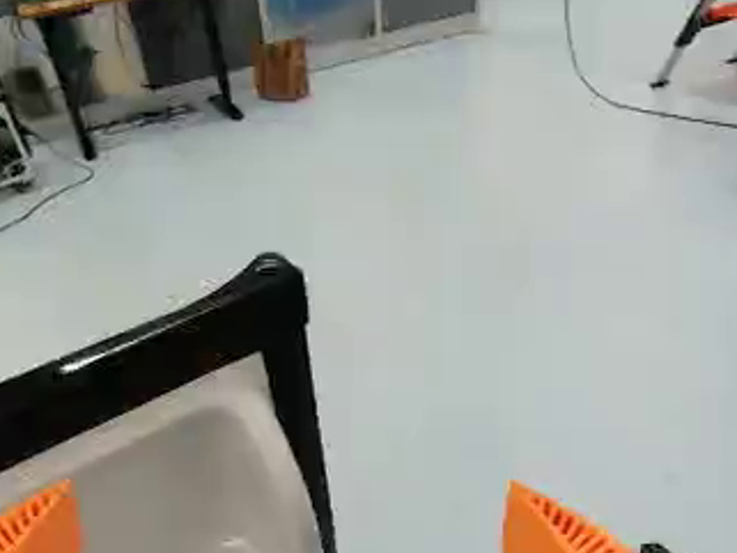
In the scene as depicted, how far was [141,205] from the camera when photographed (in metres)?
2.419

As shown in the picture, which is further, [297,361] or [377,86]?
[377,86]

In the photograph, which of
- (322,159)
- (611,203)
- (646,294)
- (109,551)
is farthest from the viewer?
(322,159)

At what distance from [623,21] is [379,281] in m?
3.601

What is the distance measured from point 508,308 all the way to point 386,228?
2.034ft

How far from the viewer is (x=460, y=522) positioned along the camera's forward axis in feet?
3.409

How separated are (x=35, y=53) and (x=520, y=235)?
2851 millimetres

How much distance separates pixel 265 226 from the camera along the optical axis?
2.173 m

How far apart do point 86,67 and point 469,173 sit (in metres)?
2.373

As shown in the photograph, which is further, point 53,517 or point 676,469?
point 676,469

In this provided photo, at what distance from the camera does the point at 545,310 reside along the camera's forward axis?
1.634 meters

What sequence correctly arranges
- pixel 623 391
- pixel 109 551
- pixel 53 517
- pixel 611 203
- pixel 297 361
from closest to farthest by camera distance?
pixel 53 517
pixel 109 551
pixel 297 361
pixel 623 391
pixel 611 203

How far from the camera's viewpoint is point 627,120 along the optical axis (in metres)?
2.831

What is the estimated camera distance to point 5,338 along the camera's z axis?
1621mm

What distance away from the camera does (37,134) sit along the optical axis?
10.684 feet

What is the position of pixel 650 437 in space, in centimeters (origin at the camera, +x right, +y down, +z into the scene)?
(60.6, 35.3, 123.2)

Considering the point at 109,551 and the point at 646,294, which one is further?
the point at 646,294

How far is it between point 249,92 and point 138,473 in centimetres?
373.8

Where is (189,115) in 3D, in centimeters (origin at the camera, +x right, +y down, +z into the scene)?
(-111.3, -97.5, 347.5)

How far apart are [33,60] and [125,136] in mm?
624

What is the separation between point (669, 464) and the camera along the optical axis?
3.827ft

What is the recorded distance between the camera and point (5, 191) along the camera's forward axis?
2671 millimetres

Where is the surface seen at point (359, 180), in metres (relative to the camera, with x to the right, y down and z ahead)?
(-0.052, -0.401, 2.484)
